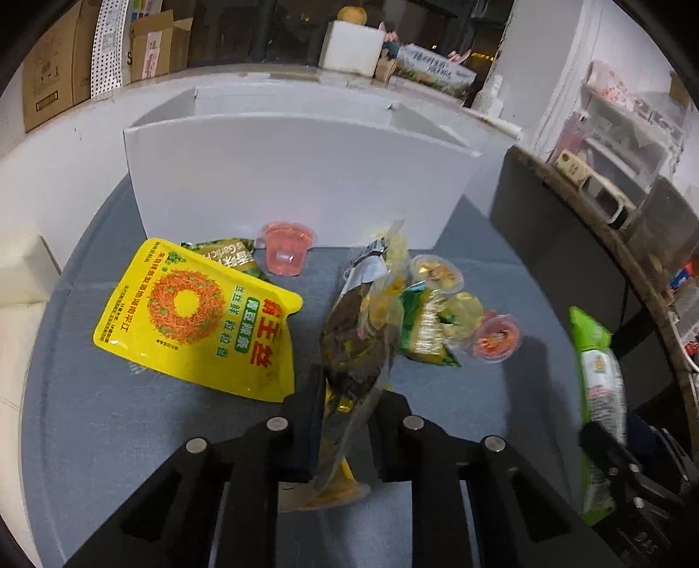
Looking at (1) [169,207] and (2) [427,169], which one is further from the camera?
(2) [427,169]

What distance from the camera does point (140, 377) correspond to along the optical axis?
13.4 cm

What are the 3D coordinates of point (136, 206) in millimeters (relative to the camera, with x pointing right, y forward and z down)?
(-247, 232, -115)

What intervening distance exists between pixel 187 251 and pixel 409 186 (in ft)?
0.587

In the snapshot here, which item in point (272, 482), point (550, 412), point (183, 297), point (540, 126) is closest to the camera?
point (272, 482)

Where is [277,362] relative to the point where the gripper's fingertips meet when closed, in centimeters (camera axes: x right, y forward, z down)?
(-4.1, 2.8, 0.2)

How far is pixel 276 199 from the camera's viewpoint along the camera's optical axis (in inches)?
7.45

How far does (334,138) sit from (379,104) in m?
0.231

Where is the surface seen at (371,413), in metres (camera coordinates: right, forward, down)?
(0.010, 0.093, 0.041)

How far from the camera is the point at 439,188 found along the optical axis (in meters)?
0.212

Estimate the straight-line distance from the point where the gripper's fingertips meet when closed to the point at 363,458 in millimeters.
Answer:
59

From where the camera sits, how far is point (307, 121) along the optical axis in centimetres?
14.5

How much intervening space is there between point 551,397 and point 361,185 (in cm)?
26.4

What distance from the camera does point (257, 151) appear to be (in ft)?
0.506

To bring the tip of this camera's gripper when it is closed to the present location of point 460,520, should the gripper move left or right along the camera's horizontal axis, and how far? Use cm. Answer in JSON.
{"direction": "right", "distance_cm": 2.5}

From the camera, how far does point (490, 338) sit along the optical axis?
192 mm

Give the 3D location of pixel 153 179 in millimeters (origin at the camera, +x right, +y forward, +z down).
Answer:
(-138, 143, -89)

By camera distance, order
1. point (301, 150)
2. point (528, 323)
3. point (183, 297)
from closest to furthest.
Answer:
point (183, 297) < point (301, 150) < point (528, 323)

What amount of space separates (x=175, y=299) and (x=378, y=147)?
0.171m

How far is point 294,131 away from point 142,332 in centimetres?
15.5

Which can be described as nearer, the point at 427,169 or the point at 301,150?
the point at 301,150

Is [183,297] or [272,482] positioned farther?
[183,297]

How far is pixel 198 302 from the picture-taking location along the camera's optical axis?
0.146m

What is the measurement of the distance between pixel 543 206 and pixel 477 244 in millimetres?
763

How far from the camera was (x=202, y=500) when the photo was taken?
49mm

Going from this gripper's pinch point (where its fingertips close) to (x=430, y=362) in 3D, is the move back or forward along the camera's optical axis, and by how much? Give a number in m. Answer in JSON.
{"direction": "forward", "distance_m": 0.052}

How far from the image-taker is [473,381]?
7.46 inches
